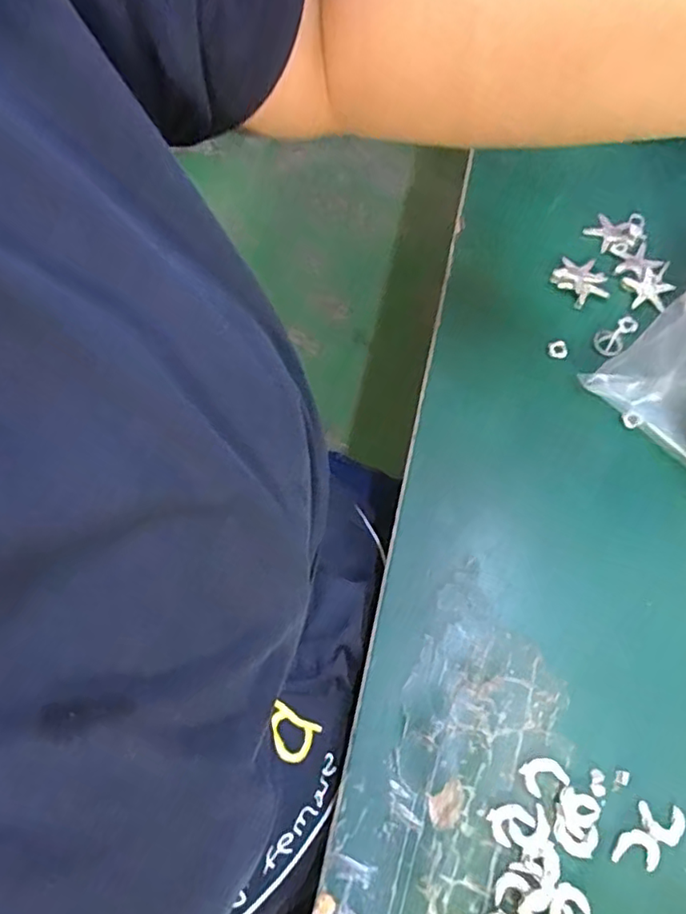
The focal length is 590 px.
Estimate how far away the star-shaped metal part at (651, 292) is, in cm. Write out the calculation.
Edges: (623, 288), (675, 288)
Actual size ≈ 3.1 cm
Size in the image = 675 − 623 = 52 px
Depth = focal length × actual size / size in the image = 590 × 3.1 / 52 = 35.2 cm
